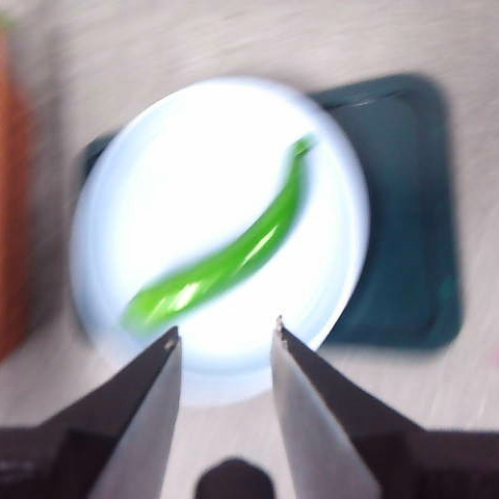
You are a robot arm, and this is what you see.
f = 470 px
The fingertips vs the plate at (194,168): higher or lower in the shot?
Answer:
The fingertips are lower in the shot.
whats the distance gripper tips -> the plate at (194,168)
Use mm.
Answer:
207mm from the fingertips.
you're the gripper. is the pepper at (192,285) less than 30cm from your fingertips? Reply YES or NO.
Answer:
YES
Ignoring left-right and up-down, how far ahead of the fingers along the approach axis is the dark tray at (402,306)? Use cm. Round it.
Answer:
Around 11cm to go.
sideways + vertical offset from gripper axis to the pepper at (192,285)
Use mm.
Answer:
Move 21mm left and 52mm down.
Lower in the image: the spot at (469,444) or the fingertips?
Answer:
The spot at (469,444) is lower in the image.
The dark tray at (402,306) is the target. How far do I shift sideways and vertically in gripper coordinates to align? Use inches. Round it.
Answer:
Go 4in right and 2in down.
